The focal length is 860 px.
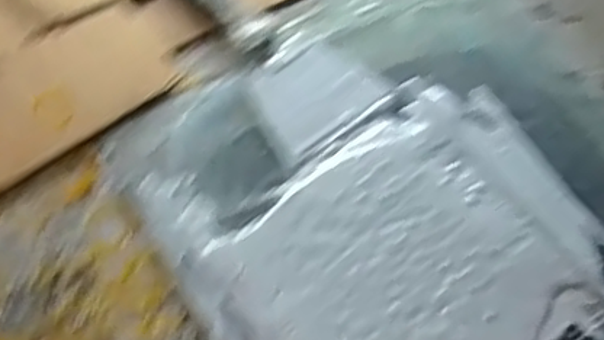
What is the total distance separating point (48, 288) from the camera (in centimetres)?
53.2

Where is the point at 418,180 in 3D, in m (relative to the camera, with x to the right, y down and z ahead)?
(0.078, 0.008, 0.601)

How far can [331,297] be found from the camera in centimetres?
55.1

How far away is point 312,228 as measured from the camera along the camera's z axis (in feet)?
1.882

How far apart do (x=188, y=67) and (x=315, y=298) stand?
0.197 meters

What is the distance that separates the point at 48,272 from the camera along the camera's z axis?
21.17 inches

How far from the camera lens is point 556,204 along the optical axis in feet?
2.012

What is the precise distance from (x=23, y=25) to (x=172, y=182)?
165 millimetres

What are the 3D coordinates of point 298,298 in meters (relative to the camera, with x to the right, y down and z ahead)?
(-0.003, 0.081, 0.545)

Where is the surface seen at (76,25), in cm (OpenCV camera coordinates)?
(-16.5, -10.6, 62.0)

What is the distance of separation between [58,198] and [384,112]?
238mm

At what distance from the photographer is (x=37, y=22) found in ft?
2.022

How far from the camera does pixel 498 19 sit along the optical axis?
0.684 m

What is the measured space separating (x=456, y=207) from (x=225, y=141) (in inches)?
6.42

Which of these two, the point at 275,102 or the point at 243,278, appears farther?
the point at 275,102

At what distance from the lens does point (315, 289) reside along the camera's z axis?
0.550 meters

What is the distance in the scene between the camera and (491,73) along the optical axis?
0.679 metres

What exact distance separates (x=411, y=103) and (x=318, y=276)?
153mm

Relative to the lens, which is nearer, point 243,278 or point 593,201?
point 243,278

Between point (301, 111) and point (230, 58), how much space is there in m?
0.067

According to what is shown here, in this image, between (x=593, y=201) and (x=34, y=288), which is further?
(x=593, y=201)
